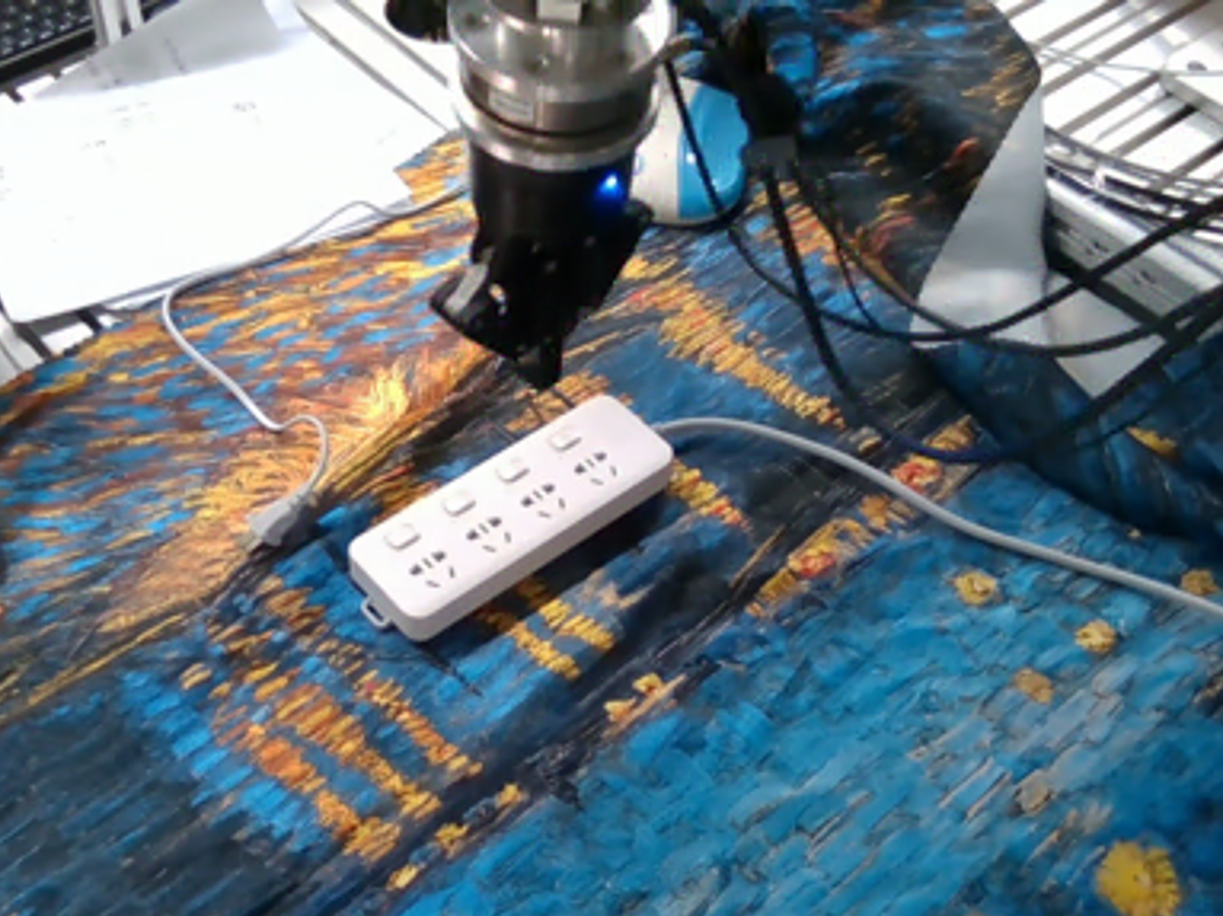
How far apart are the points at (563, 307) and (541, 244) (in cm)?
5.4
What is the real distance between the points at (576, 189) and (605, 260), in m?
0.102
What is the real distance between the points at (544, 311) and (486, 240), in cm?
5.2
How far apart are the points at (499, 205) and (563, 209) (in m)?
0.029
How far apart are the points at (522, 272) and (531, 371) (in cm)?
8.2
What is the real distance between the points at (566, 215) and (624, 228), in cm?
8.5
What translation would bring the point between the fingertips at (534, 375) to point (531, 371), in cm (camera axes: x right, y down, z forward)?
-0.1, 0.1, -1.7
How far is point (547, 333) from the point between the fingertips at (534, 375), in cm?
4.6
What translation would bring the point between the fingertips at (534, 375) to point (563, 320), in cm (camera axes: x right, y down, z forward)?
1.5, -2.1, -4.0
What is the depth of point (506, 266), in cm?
66.7
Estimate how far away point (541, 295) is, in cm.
69.1
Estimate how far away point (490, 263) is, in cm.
66.1
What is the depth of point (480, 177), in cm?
63.8
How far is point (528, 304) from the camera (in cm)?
70.4
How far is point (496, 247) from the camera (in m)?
0.657
